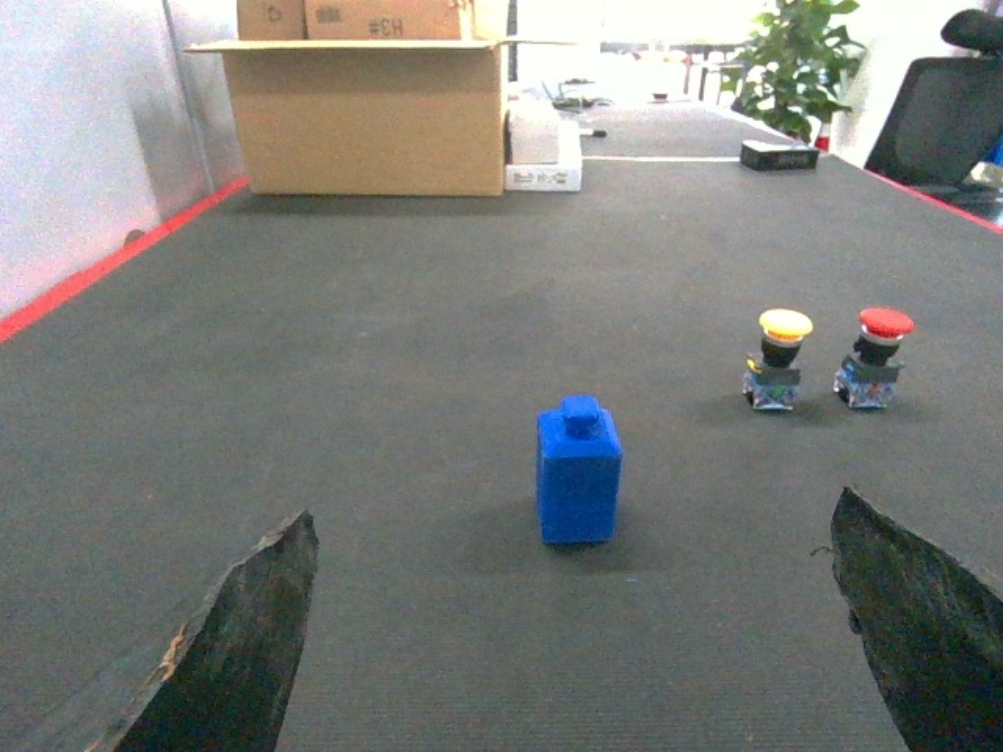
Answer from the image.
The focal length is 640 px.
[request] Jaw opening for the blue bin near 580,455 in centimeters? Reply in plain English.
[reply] 4.7 cm or so.
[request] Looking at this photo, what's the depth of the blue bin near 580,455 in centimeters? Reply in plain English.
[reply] About 36.0 cm.
